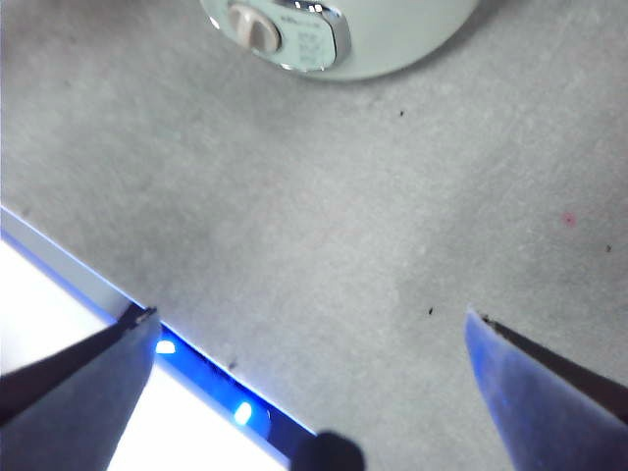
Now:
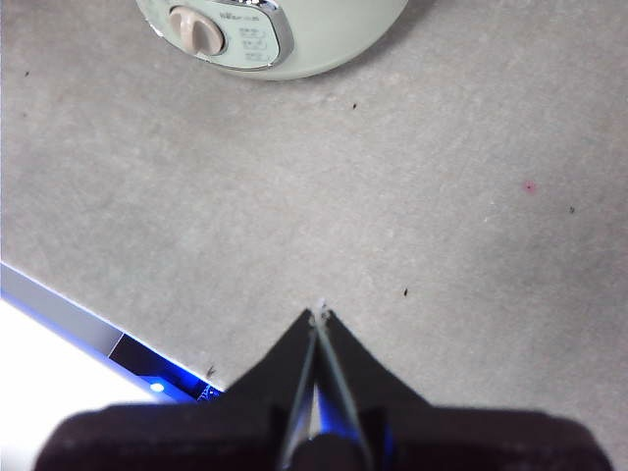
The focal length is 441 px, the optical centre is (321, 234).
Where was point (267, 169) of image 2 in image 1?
[306, 169]
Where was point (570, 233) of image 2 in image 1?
[603, 271]
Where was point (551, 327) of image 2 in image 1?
hidden
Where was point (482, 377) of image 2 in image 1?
hidden
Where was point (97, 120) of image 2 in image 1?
[140, 98]
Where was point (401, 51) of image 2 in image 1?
[457, 60]
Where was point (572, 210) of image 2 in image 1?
[609, 249]
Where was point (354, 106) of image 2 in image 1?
[401, 113]
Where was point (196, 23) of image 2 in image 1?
[255, 22]
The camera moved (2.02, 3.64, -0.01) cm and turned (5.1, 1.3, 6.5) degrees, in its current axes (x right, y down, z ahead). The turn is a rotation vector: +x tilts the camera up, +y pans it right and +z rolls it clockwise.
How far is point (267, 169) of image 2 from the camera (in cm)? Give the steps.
Match in image 1: (306, 169)
Lens distortion: small
With the camera's turn undone = (306, 169) rotated by (-5.1, -1.3, -6.5) degrees = (291, 211)
Shift in y = 211 - 169 = 42 px
Pixels from centre = 211 - 234 = -23 px
Depth = (focal length · move down - pixels from centre · move ahead) / shift = (441 · 3.64 - (-23) · (-0.01)) / 42 = (1605.24 - 0.23) / 42 = 1605.01 / 42 = 38.2 cm
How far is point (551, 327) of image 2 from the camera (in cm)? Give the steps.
Match in image 1: hidden, so can't triangulate
Estimated depth ≈ 33.3 cm
